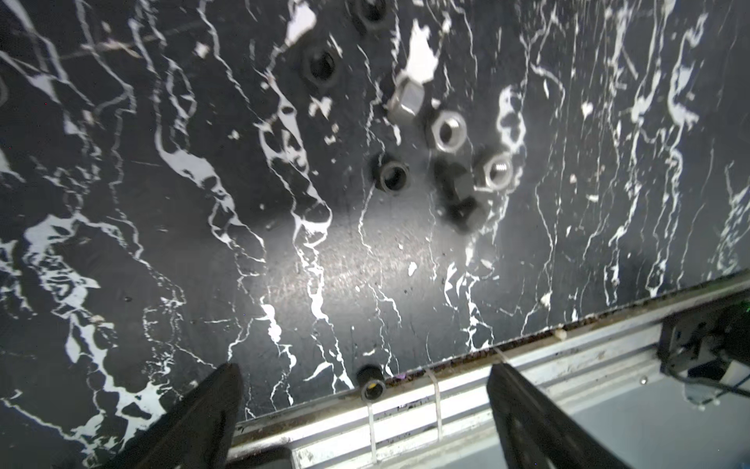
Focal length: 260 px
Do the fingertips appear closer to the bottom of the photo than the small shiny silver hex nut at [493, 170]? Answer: Yes
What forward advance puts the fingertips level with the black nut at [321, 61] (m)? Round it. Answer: About 0.11 m
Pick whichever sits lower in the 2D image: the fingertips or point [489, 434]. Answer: Point [489, 434]
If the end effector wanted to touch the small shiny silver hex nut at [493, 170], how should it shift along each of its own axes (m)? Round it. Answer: Right 0.09 m, up 0.04 m and forward 0.13 m
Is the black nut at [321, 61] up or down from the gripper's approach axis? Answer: Up
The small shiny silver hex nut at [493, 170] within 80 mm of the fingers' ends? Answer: No
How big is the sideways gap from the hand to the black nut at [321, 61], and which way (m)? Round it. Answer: Left 0.03 m
